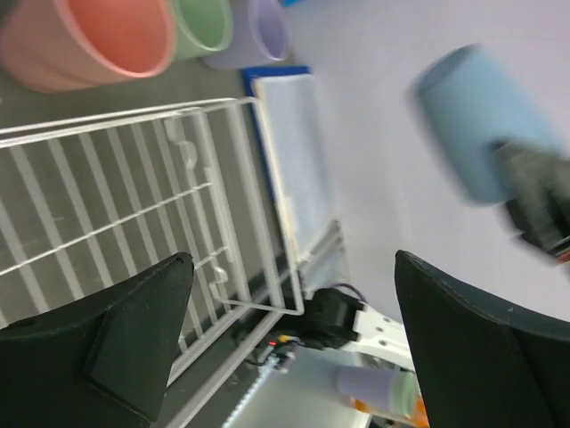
**camera to the spot at pixel <339, 202> distance pls
Measure in centimeters. Leave out the unit.**
81.9

**what is distance of the spot at pixel <345, 274> to the camera
Measure in centimeters. Leave out the unit.**
86.5

**From where this photo was taken, how far away is the spot at pixel <411, 183> (centimeters)? Leave out the unit.**
71.8

**Which is nearest the camera out of the spot at pixel <390, 128> and the spot at pixel <67, 316>?**
spot at pixel <67, 316>

**Need depth of the spot at pixel <423, 48> from the camera. Measure in centimeters. Leave out the unit.**
61.5

**please estimate depth for the spot at pixel <281, 43>
Measure in centimeters. Leave out the unit.**
45.3

**If I drew a straight line from the spot at pixel <423, 48> to the spot at pixel <67, 316>, how long would it be (centimeters)? Leave out the unit.**
68.7

